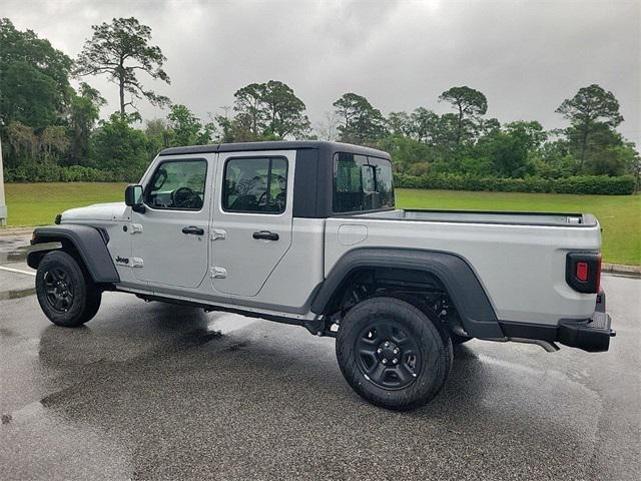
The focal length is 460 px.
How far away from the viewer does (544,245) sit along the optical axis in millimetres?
2785

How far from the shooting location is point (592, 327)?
110 inches

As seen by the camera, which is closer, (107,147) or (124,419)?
(124,419)

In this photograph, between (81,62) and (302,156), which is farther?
(81,62)

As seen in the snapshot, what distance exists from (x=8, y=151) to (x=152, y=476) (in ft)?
166

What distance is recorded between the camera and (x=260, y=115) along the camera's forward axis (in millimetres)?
68500

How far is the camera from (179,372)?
3.86 metres

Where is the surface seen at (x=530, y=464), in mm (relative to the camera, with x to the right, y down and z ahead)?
(1203, 1284, 2666)

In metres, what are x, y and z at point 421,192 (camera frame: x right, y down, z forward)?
(9.67, -4.57, 44.66)

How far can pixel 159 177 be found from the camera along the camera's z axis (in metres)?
4.42

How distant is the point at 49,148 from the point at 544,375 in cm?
5221

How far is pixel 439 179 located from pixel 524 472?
46549 millimetres

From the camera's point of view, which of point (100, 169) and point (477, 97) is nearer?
point (100, 169)

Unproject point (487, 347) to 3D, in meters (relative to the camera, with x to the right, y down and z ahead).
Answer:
(1.67, 1.07, 4.66)

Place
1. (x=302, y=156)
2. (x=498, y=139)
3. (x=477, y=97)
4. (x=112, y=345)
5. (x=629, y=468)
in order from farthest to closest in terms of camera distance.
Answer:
(x=477, y=97), (x=498, y=139), (x=112, y=345), (x=302, y=156), (x=629, y=468)

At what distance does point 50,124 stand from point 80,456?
55349mm

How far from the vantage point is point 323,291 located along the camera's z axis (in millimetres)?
3438

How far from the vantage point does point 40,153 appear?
45.7 metres

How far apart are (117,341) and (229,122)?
57.3 m

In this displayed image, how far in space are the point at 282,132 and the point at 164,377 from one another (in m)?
65.4

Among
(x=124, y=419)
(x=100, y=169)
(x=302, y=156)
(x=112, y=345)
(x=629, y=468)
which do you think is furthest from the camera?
(x=100, y=169)

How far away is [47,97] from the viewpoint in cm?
4919

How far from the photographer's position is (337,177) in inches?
145
